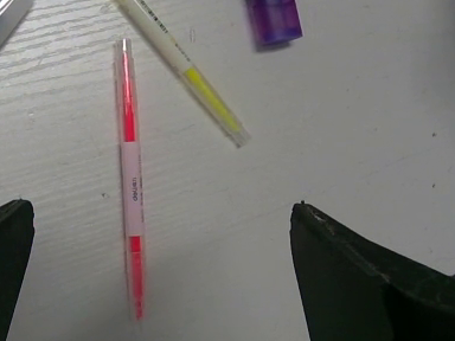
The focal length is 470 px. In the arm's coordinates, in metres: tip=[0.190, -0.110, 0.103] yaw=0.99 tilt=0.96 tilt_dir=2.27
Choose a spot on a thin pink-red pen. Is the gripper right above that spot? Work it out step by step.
Thin pink-red pen: at (128, 192)
Spot straight below the gripper: (97, 196)
Gap right in the picture ≈ 0.016 m
Gap up in the picture ≈ 0.002 m
Picture right, in the arm's axes = (cos(yaw), sin(yaw)) = (cos(0.99), sin(0.99)) = (0.549, 0.836)
Picture up, in the arm's axes = (-sin(yaw), cos(yaw)) = (-0.836, 0.549)
Move = gap right × picture right + gap up × picture up = 0.016 × (0.549, 0.836) + 0.002 × (-0.836, 0.549) = (0.007, 0.014) m
New position = tip + move = (0.190, -0.110) + (0.007, 0.014) = (0.197, -0.096) m
Length of the move = √(0.007² + 0.014²) = 0.016 m
Lined up (within 0.02 m)? 0.016 < 0.02, so yes
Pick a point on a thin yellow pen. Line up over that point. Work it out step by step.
Thin yellow pen: at (149, 26)
Spot straight below the gripper: (97, 196)
Gap right in the picture ≈ 0.025 m
Gap up in the picture ≈ 0.088 m
Picture right, in the arm's axes = (cos(yaw), sin(yaw)) = (cos(0.99), sin(0.99)) = (0.549, 0.836)
Picture up, in the arm's axes = (-sin(yaw), cos(yaw)) = (-0.836, 0.549)
Move = gap right × picture right + gap up × picture up = 0.025 × (0.549, 0.836) + 0.088 × (-0.836, 0.549) = (-0.060, 0.069) m
New position = tip + move = (0.190, -0.110) + (-0.060, 0.069) = (0.130, -0.041) m
Length of the move = √((-0.060)² + 0.069²) = 0.091 m
Lined up before the move (within 0.02 m)? 0.091 ≥ 0.02, so no
